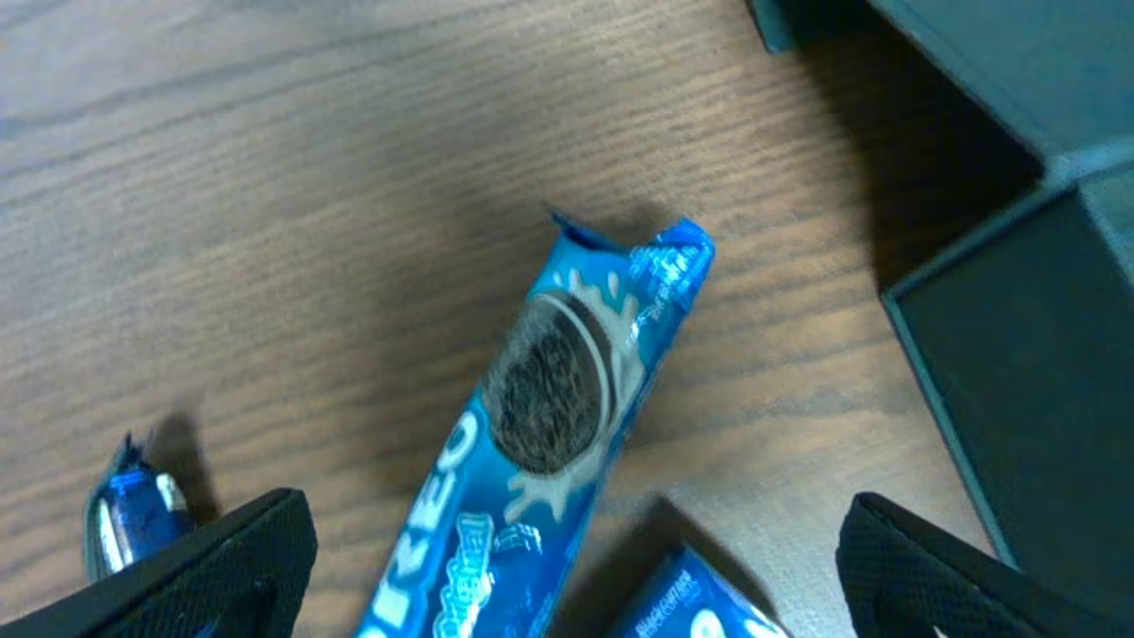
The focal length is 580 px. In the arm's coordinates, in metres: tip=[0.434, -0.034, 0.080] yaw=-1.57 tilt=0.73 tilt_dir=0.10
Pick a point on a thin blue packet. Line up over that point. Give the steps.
Thin blue packet: at (486, 548)
Where the gripper would land: (585, 507)
Error right in the picture ~ -0.024 m
Error up in the picture ~ -0.010 m
Picture right, in the arm's axes = (cos(yaw), sin(yaw)) = (cos(-1.57), sin(-1.57)) = (0.001, -1.000)
Picture up, in the arm's axes = (-sin(yaw), cos(yaw)) = (1.000, 0.001)
Move = error right * picture right + error up * picture up = -0.024 * (0.001, -1.000) + (-0.010) * (1.000, 0.001) = (-0.010, 0.024) m
Goal = tip + move = (0.434, -0.034) + (-0.010, 0.024) = (0.424, -0.010) m
Distance to move = sqrt((-0.010)**2 + 0.024**2) = 0.026 m
Lined up before moving (within 0.02 m)? 0.026 >= 0.02, so no
